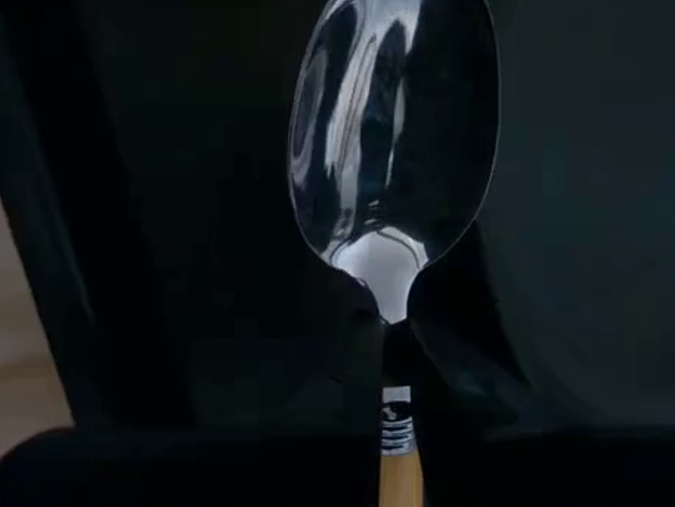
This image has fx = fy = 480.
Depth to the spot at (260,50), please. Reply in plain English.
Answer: Seen from the camera, the spot at (260,50) lies at a depth of 119 mm.
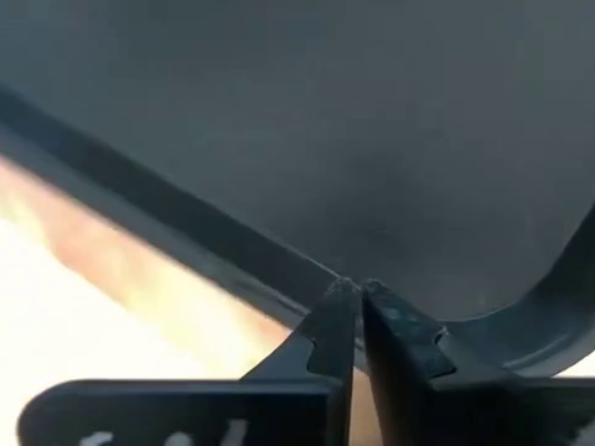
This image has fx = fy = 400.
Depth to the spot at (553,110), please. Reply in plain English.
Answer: Seen from the camera, the spot at (553,110) lies at a depth of 147 mm.
